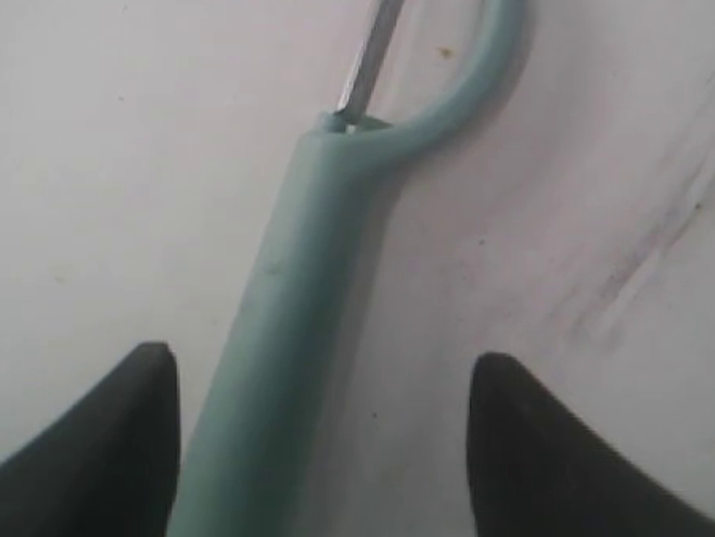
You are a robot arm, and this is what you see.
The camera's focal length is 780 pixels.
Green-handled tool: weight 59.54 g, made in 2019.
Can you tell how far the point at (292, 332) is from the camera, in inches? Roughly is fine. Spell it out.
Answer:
six inches
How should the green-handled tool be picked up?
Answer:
Grip it across the thick part of the handle, keeping clear of the metal part in case it is sharp.
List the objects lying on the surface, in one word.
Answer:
Utensil
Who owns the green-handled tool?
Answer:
I can't tell who owns it from the photo.
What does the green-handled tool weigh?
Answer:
The green-handled tool weighs 59.54 g.
